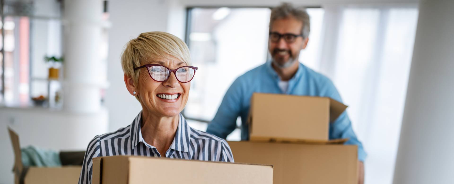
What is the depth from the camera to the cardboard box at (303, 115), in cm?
123.4
